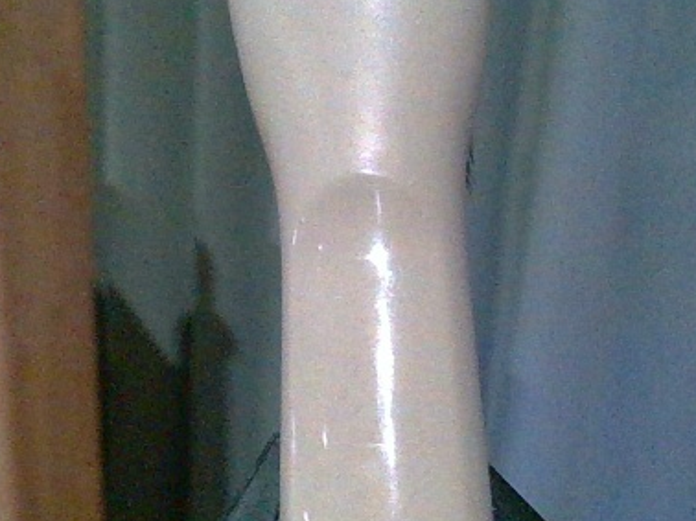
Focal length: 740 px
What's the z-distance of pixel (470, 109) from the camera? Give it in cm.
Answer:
9.7 cm
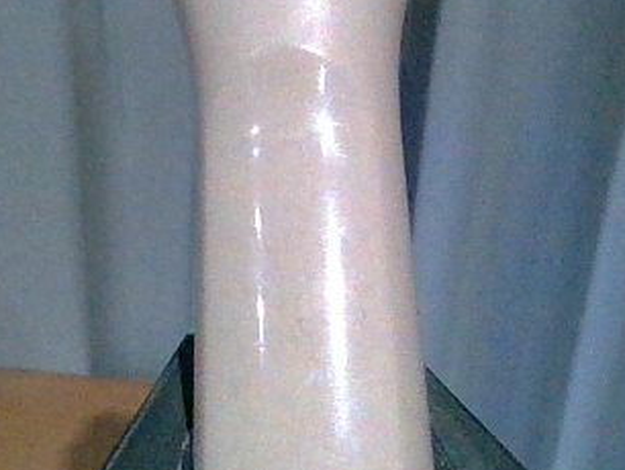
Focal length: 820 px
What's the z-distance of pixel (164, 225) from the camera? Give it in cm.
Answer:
65.1 cm
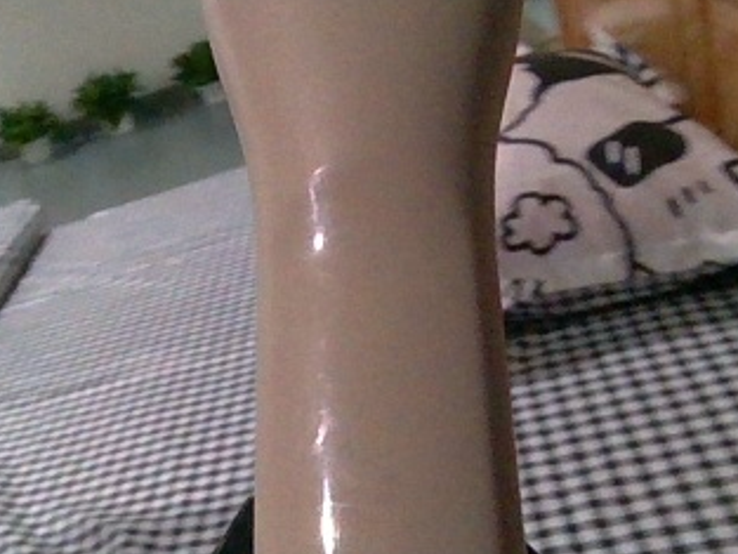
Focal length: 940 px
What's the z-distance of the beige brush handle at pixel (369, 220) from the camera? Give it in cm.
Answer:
8.6 cm
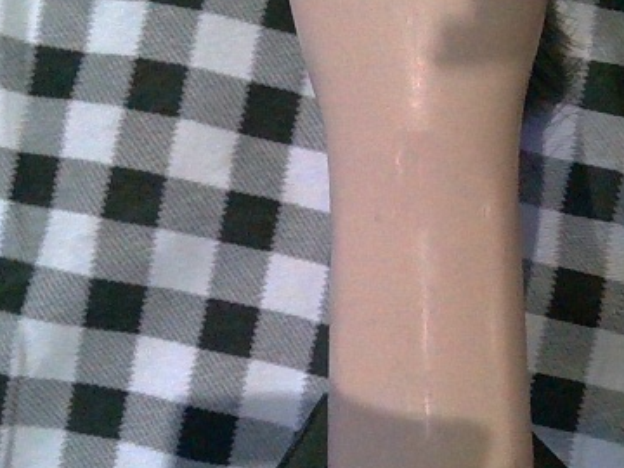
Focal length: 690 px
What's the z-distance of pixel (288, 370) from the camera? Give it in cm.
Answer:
14.3 cm
